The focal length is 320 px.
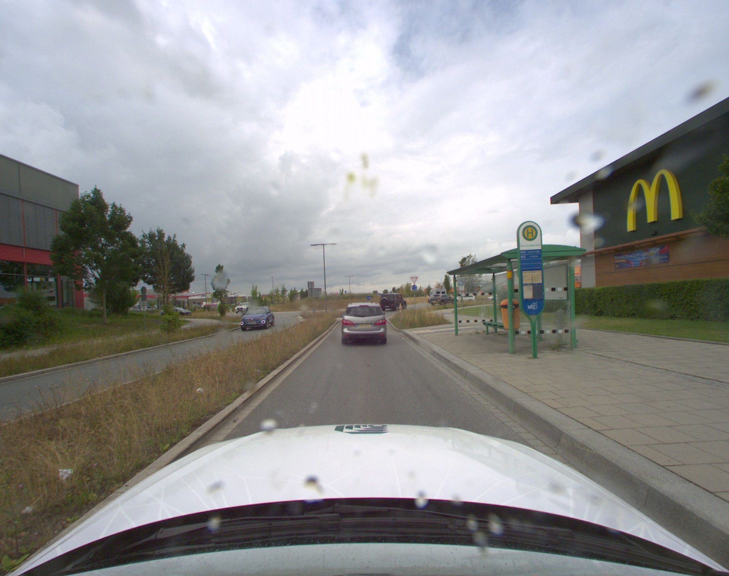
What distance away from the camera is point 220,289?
3660 centimetres

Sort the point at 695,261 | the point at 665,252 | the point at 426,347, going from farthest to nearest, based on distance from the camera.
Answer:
1. the point at 665,252
2. the point at 695,261
3. the point at 426,347

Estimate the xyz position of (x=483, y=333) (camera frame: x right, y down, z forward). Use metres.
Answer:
(4.36, 1.70, 11.91)

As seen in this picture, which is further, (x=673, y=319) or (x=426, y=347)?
(x=673, y=319)

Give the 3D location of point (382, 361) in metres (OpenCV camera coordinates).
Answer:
(0.47, 1.93, 8.46)

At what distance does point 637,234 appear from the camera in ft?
68.9

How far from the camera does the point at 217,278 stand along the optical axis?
35.9 meters

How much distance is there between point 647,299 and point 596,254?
13348 millimetres

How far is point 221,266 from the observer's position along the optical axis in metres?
36.1

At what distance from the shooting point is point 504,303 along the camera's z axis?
26.2 ft

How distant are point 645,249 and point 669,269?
2.02 m

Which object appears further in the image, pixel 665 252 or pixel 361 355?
pixel 665 252

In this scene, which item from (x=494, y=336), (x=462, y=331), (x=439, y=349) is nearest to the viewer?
(x=439, y=349)

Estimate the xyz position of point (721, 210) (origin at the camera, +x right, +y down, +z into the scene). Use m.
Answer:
(9.84, -2.08, 9.22)

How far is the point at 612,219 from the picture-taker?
75.5ft

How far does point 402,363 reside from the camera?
809 centimetres

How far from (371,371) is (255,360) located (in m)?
2.71

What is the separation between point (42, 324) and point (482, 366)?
21042 millimetres

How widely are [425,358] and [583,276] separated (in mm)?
23407

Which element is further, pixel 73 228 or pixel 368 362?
pixel 73 228

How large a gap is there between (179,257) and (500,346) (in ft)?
93.0

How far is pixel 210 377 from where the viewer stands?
588cm

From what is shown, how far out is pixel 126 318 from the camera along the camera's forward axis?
2655cm
